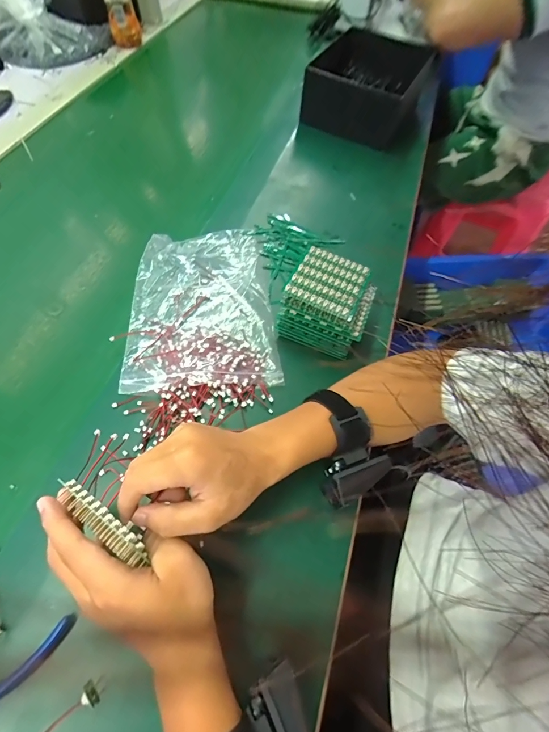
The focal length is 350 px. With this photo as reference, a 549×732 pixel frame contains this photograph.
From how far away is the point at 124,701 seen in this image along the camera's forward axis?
0.266m

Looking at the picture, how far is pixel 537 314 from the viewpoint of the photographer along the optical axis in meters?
0.943

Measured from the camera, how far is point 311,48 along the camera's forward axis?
2.979 ft

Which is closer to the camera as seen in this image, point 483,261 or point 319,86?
point 319,86

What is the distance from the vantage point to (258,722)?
23.3 cm

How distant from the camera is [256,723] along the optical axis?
233 mm

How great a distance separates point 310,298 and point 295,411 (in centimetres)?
12.8

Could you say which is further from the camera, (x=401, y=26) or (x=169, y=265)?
(x=401, y=26)

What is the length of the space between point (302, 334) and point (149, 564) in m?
0.268

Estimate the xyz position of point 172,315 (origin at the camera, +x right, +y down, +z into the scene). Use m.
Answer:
(-0.126, -0.062, 0.428)

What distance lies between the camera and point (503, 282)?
0.922 meters

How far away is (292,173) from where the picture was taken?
603 millimetres

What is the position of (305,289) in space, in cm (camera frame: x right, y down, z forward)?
(3.5, -8.4, 38.0)

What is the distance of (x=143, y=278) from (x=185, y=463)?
299 millimetres

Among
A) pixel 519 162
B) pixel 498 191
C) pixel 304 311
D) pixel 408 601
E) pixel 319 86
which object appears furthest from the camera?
pixel 498 191

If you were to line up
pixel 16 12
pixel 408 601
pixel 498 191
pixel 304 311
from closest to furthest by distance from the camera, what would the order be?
1. pixel 304 311
2. pixel 408 601
3. pixel 16 12
4. pixel 498 191

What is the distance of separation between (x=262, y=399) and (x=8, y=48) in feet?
3.250

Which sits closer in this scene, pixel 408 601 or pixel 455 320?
pixel 408 601

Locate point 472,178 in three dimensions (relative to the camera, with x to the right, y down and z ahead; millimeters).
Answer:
(605, -573, 1056)

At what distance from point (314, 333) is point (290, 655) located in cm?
29.8

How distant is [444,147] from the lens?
109.9 cm

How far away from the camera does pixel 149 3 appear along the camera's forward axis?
0.842 meters

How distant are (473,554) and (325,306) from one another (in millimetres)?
350
